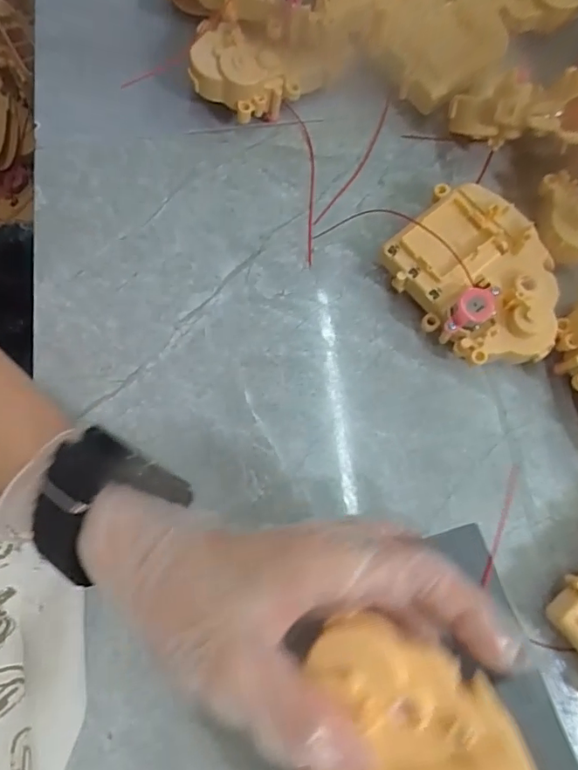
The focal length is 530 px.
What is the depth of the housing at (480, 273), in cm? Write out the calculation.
Endpoints: (472, 183), (472, 364)
True size ≈ 10.0 cm
Size in the image = 364 - 183 = 181 px
Distance = focal length × true size / size in the image = 530 × 10.0 / 181 = 29.3 cm
